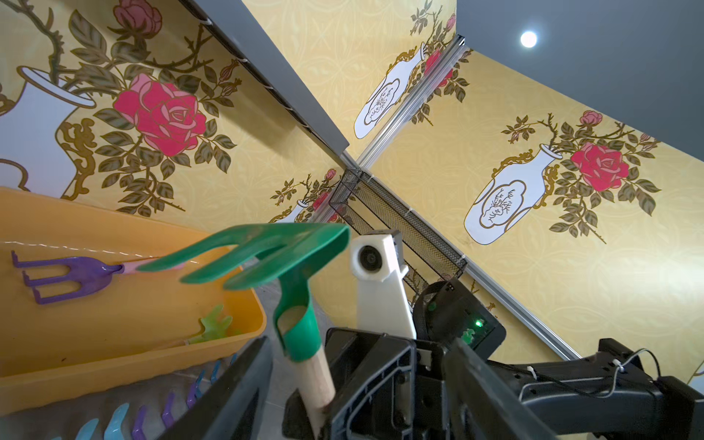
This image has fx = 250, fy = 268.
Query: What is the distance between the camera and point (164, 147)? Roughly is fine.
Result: 17 in
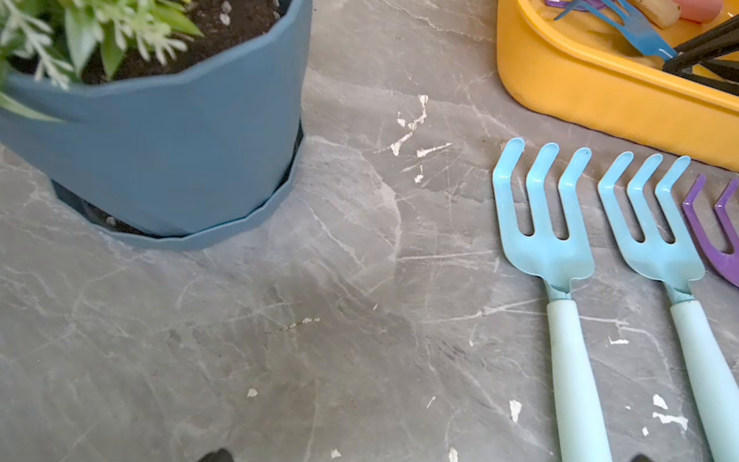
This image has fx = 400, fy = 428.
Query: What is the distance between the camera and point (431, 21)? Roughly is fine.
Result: 14 in
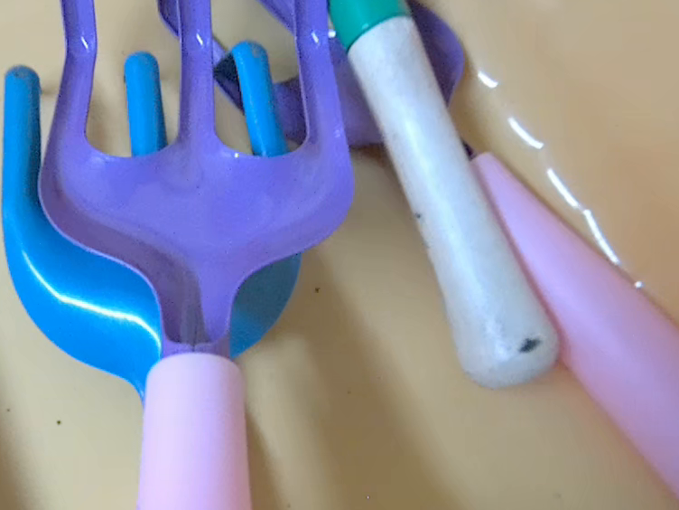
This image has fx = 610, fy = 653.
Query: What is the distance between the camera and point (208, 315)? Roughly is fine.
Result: 4 in
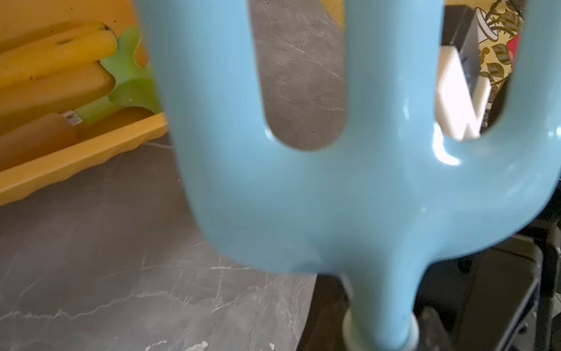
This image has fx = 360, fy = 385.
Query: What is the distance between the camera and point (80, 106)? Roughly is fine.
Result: 12 in
